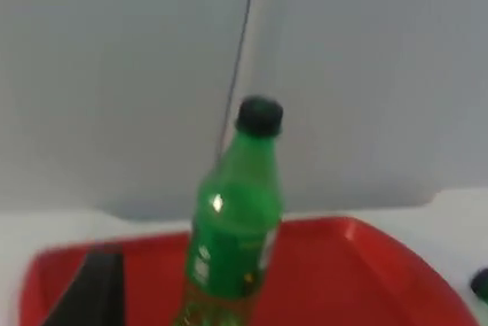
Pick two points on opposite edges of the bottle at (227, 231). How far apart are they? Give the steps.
True size ≈ 5.6 cm
Edges: (192, 224), (273, 240)
Size in pixels = √((273 − 192)² + (240 − 224)²) = 83 px
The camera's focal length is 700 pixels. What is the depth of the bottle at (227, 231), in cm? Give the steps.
Depth = focal length × true size / size in pixels = 700 × 5.6 / 83 = 47.2 cm
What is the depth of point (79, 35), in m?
0.609
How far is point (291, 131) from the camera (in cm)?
72.7
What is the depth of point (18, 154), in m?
0.665
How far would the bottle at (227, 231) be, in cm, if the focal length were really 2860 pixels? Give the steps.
Depth = focal length × true size / size in pixels = 2860 × 5.6 / 83 = 193.0 cm
